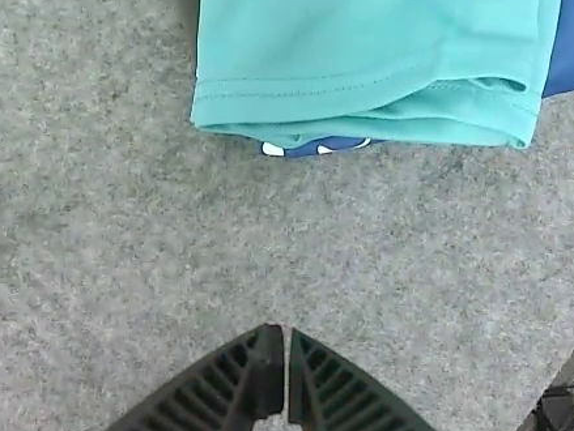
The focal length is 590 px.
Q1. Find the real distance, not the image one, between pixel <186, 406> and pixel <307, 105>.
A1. 5.7in

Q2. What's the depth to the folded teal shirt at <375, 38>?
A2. 8.8in

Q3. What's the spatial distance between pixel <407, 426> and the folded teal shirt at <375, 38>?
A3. 6.4in

